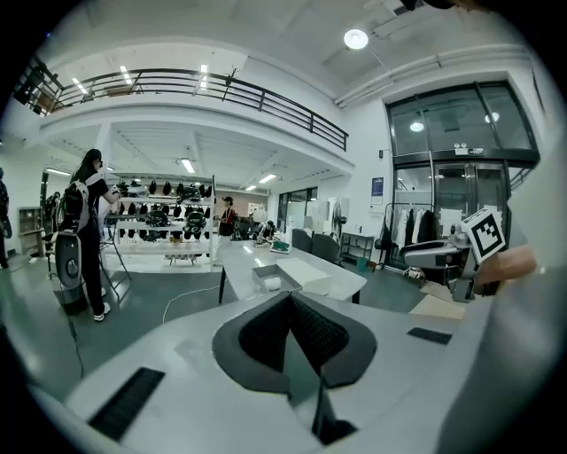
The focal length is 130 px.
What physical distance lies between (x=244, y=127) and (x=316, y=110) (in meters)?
2.26

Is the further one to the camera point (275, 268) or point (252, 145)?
point (252, 145)

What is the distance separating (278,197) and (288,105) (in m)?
3.62

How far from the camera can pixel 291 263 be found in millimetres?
639

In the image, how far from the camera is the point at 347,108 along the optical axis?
320.8 cm

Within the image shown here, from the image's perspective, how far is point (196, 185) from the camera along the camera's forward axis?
7.423ft

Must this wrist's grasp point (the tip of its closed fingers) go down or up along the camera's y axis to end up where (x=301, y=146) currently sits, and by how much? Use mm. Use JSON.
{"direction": "up", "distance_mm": 1691}

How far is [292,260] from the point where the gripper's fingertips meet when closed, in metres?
0.58

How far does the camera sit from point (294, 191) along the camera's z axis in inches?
212.09

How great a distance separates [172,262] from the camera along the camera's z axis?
224.4cm

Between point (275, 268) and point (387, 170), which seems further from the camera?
point (387, 170)

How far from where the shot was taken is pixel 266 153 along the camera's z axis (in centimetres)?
318.2

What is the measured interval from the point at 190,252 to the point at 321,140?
3.32m

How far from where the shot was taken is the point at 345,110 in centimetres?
329.4

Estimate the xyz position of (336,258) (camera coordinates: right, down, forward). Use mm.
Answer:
(725, 449, 1850)

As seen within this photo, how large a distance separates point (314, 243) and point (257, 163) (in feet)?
10.16

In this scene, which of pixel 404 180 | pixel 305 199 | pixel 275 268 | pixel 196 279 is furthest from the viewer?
pixel 305 199

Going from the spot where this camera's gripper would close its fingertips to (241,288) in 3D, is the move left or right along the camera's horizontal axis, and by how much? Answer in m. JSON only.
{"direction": "left", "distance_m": 0.189}

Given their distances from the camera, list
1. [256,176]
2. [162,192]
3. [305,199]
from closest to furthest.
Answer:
[162,192] < [256,176] < [305,199]

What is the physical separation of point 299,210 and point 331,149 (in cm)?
280.0

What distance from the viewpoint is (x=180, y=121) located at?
1369 millimetres

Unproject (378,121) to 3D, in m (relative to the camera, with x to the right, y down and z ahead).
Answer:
(2.421, -2.791, 2.535)

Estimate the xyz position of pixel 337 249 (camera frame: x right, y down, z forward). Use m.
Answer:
(0.723, 0.308, 1.789)

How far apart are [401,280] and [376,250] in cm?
90.2

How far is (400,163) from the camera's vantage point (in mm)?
2457

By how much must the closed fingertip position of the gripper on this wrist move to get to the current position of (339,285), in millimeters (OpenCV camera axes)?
(246, 219, 472)

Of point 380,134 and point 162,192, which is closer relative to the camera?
point 162,192
